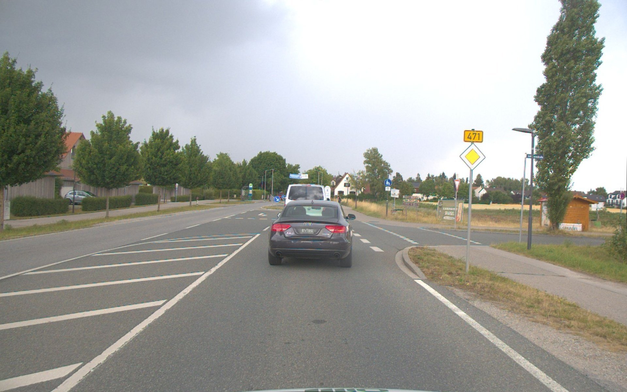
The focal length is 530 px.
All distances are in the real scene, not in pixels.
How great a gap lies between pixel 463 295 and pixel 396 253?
6149 millimetres

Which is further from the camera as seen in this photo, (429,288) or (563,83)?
(563,83)

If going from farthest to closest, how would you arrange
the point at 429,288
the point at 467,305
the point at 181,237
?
1. the point at 181,237
2. the point at 429,288
3. the point at 467,305

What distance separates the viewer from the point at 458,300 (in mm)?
7762

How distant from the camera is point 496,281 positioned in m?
9.83

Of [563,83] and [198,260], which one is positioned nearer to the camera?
[198,260]

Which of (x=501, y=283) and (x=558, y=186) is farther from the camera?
(x=558, y=186)

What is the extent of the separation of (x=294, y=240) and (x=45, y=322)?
16.6 feet

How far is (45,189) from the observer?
40.0 m

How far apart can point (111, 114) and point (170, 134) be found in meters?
12.1

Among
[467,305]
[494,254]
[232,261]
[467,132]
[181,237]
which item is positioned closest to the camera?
[467,305]

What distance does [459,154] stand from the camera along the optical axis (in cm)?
1126

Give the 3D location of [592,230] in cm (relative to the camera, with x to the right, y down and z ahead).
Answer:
(1894, 245, 3647)

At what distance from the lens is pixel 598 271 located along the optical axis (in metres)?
13.2

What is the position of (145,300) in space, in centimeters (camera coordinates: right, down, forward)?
(-247, 147, 755)

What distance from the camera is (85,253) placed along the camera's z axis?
13180mm

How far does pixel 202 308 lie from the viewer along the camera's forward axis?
23.1ft

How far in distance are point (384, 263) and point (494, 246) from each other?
9625mm

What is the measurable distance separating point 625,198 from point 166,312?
3147 cm

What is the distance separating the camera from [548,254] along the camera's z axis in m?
16.3

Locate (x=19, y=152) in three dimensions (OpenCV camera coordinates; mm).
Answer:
(-12511, -1622, 22079)

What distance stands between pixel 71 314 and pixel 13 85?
21038mm

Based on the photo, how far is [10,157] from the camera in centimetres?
2240
